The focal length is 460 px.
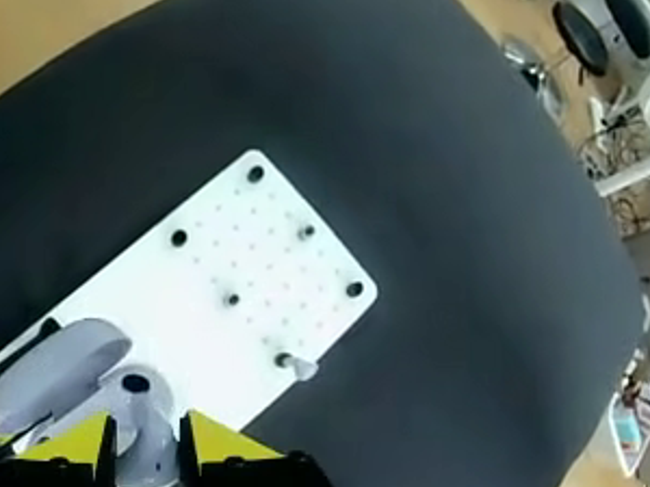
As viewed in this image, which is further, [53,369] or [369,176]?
[369,176]

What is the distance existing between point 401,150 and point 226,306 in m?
0.222

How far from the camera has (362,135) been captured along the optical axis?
417 millimetres

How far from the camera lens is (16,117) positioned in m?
0.305

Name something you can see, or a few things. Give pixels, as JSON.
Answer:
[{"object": "small white earbud", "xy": [141, 390]}]

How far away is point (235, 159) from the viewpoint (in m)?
0.366

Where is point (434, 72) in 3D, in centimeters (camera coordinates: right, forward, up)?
(13.1, 47.4, 18.2)

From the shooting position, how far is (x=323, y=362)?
1.175ft

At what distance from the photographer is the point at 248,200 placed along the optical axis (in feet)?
1.168

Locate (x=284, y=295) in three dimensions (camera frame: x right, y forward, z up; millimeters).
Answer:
(-30, 351, -40)

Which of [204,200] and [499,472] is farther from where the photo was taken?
[499,472]

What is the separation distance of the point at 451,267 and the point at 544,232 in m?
0.156

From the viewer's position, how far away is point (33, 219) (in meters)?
0.296

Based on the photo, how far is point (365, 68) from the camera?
17.26 inches

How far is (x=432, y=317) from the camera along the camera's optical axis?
15.95 inches

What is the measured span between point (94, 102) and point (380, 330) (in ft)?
1.002

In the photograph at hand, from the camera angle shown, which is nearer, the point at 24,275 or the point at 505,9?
the point at 24,275

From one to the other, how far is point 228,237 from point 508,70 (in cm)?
42.8
